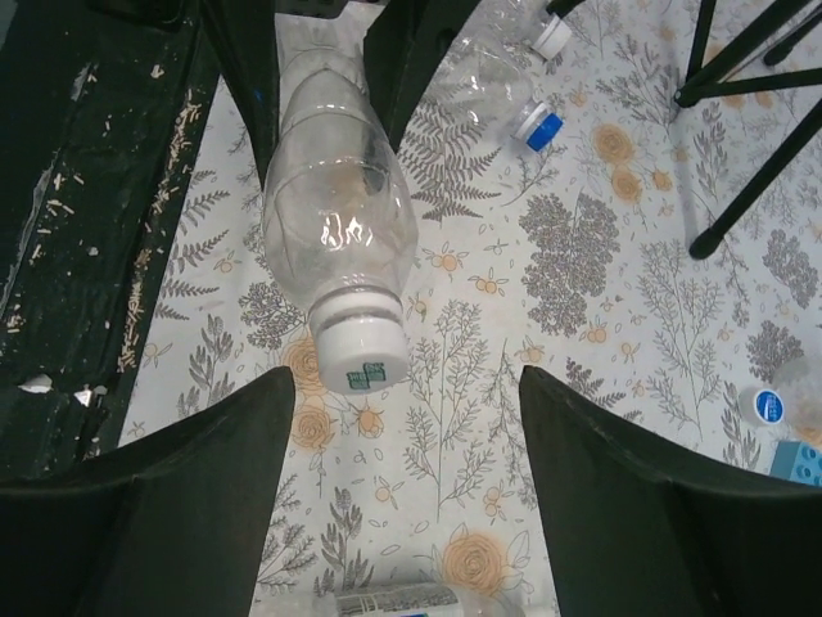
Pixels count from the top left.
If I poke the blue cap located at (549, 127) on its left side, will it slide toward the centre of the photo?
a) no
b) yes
a)

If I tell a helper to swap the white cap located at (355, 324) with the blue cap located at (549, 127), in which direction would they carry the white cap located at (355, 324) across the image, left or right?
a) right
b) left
a)

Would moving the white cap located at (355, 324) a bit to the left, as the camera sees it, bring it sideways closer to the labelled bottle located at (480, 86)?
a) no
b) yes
a)

